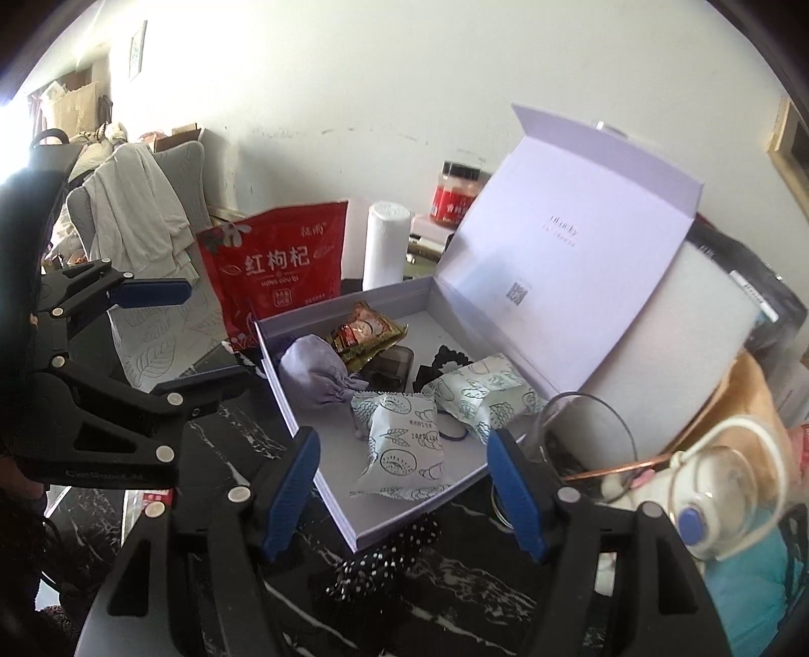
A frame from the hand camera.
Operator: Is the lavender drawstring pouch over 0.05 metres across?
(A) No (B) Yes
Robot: B
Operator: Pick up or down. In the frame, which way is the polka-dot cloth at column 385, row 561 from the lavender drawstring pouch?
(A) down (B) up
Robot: A
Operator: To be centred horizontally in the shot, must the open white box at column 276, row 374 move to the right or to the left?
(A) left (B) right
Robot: B
